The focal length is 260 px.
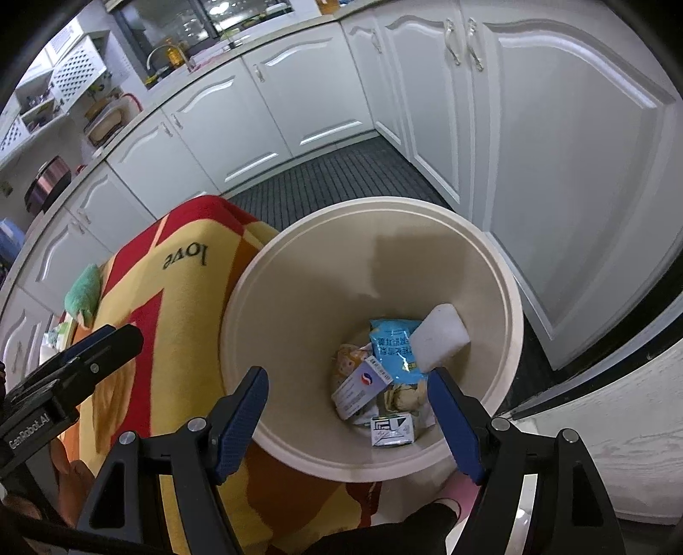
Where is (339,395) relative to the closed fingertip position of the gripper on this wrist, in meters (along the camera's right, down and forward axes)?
(-0.008, 0.105, 0.252)

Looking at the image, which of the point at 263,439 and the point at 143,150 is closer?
the point at 263,439

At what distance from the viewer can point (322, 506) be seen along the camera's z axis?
247 mm

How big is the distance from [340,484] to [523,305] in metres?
0.534

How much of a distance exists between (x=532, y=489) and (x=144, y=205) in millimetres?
2079

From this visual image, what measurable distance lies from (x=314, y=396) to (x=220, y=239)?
245mm

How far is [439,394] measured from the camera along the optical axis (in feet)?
0.322

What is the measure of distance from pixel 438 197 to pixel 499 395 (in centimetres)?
88.4

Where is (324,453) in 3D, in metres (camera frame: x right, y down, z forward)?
(-0.015, 0.117, 0.179)

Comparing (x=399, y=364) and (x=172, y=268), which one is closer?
(x=172, y=268)

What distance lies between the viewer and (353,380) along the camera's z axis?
0.361m

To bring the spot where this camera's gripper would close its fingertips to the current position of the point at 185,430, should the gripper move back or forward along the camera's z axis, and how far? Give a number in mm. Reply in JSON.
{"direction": "back", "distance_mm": 64}

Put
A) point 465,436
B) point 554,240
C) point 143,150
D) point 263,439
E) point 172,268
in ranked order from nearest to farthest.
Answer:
point 465,436 → point 263,439 → point 172,268 → point 554,240 → point 143,150

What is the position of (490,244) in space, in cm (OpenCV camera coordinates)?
(12.8, -5.0, 19.9)

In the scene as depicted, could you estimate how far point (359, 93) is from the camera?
1.013m

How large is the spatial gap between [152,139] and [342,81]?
3.312ft

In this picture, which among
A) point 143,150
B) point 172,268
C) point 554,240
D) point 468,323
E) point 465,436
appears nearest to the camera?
point 465,436

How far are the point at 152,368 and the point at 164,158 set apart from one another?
1437 millimetres

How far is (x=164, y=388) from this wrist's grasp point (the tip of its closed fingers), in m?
0.129

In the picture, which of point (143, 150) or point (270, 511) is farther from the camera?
point (143, 150)

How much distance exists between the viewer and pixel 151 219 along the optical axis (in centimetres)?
124.5

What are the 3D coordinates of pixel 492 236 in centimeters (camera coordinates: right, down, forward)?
(37.9, -16.8, 57.8)

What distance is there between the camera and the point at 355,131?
1.197 meters

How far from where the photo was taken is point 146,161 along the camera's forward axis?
0.969 metres

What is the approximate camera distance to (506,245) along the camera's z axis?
0.524 m

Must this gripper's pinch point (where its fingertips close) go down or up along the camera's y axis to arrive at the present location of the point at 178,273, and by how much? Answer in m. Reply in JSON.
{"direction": "up", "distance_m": 0.063}

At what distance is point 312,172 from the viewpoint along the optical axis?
3.987ft
